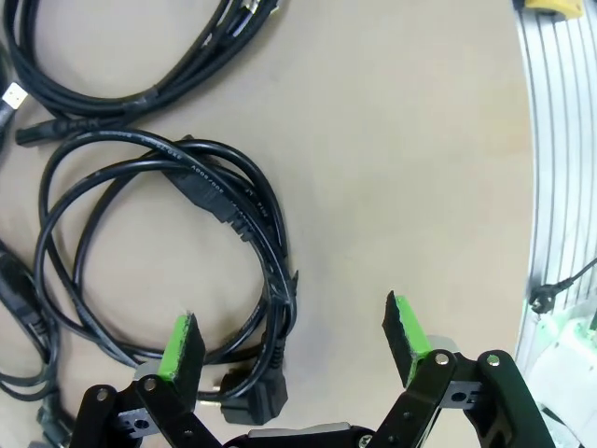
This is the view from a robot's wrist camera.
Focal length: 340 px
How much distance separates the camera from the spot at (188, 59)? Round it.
14 centimeters
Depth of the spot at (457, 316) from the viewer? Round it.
21 centimeters
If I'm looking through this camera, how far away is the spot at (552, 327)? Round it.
40 centimeters
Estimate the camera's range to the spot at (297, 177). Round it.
18 centimeters
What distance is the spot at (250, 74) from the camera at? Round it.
16 centimeters
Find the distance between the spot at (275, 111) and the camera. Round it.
16 centimeters
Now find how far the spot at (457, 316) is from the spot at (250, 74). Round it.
20 centimeters
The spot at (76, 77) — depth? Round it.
15 centimeters
